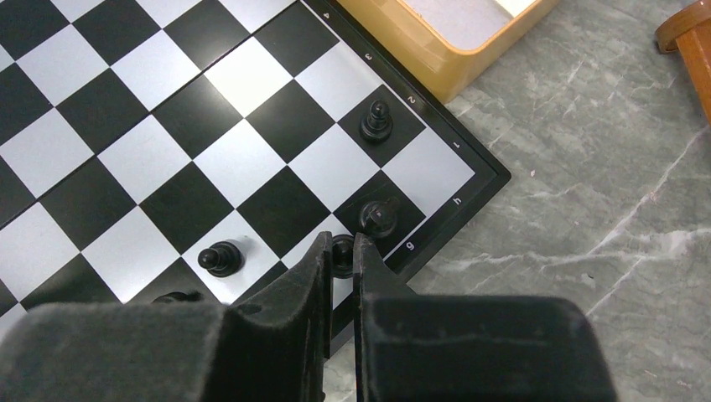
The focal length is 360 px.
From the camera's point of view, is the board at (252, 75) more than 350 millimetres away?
no

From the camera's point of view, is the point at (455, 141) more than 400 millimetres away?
no

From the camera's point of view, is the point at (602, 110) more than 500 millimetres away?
no

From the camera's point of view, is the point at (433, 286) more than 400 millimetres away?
no

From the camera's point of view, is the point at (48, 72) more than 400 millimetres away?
no

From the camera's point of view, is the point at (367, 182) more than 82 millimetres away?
yes

